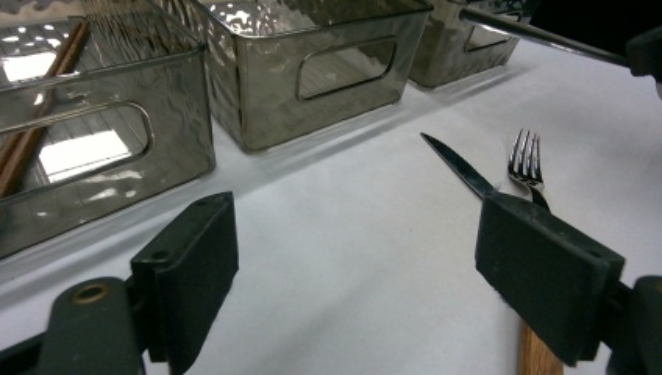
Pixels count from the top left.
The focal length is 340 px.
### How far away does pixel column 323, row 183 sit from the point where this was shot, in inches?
The camera is 8.2 inches from pixel column 323, row 183.

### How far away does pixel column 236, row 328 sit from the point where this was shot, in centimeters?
Roughly 14.1 centimeters from the viewpoint.

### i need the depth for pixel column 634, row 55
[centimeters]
Roughly 21.3 centimeters.

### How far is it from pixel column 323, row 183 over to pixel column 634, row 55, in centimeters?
Best guess: 21.3 centimeters.

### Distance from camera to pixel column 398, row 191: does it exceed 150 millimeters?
Yes

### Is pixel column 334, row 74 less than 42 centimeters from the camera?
Yes

